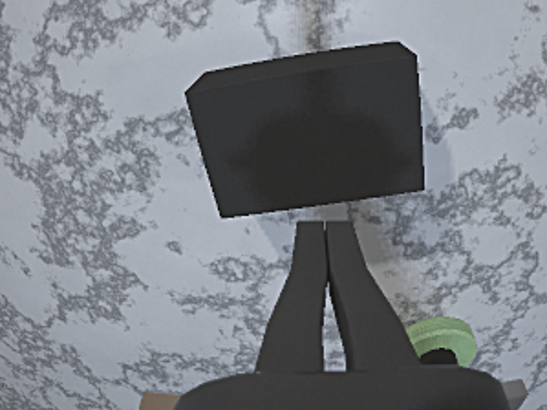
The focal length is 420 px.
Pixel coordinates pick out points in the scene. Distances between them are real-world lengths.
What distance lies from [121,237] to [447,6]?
0.31 m

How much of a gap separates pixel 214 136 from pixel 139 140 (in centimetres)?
9.1

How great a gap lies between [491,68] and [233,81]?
6.96 inches

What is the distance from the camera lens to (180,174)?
0.31m

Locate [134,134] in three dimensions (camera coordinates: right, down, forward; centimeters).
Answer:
(-10.4, -5.1, 29.9)

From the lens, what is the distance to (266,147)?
9.48 inches

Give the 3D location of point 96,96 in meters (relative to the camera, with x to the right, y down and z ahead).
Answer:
(-0.132, -0.078, 0.285)

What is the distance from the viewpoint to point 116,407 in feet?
1.67

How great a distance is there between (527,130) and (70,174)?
36.5 cm

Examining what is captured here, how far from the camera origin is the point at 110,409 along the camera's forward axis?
51.3cm

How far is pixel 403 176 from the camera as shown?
0.800 ft

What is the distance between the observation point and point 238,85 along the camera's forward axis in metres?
0.22

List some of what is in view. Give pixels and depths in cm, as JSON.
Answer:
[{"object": "box", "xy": [310, 129], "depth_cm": 23.3}]

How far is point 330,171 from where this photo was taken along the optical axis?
0.806ft

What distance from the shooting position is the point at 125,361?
1.461ft
